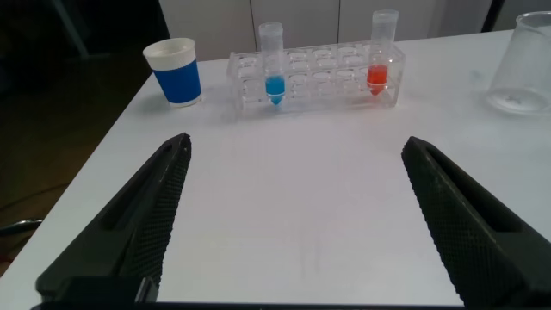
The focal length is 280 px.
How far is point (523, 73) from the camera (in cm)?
34.1
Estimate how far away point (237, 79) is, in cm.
38.1
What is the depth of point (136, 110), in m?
0.472
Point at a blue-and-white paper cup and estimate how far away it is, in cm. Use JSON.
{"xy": [184, 83], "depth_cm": 43.6}
